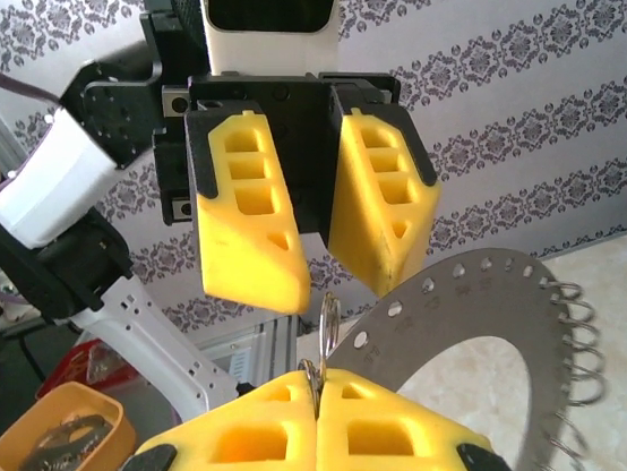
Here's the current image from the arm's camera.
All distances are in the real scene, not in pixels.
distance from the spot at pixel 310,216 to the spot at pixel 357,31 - 0.517 meters
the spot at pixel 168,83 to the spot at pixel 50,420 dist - 0.817 meters
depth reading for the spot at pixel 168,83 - 0.244 meters
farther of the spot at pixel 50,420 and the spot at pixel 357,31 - the spot at pixel 50,420
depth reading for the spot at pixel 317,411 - 0.075 meters
